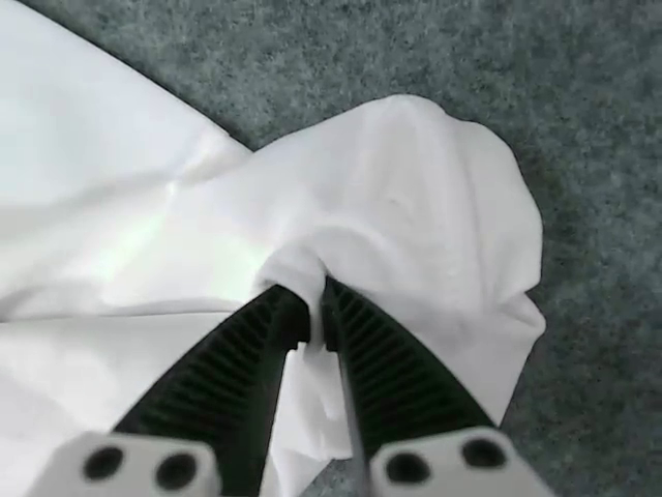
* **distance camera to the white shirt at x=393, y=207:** 135 millimeters
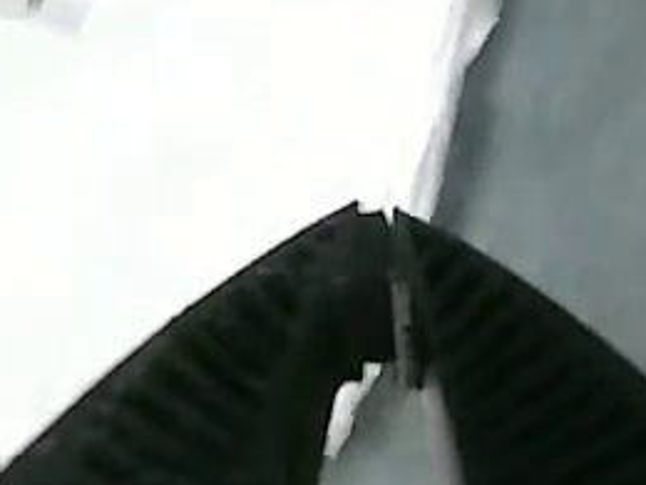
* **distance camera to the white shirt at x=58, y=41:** 227 millimeters
